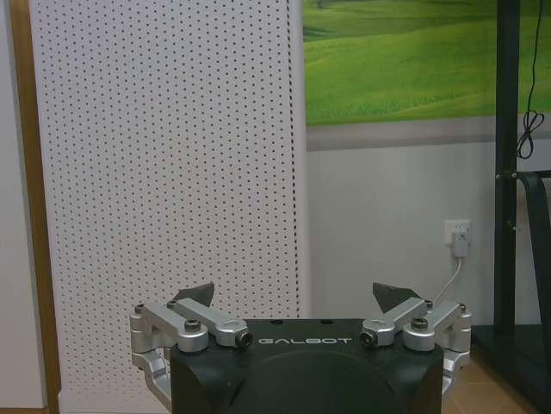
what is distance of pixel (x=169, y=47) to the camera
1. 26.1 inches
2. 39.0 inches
1.
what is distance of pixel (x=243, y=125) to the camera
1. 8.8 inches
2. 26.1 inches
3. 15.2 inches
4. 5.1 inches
2.
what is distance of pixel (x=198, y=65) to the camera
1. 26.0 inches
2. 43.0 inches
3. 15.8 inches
1.
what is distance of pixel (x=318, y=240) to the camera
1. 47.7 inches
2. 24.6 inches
1.
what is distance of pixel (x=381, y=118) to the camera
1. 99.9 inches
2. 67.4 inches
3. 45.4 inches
3.
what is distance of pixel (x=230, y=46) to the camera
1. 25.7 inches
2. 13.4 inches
1.
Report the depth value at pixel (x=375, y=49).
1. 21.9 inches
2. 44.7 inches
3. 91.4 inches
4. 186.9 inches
2.
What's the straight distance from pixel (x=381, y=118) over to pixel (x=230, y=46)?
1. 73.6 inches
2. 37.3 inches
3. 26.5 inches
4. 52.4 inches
3.
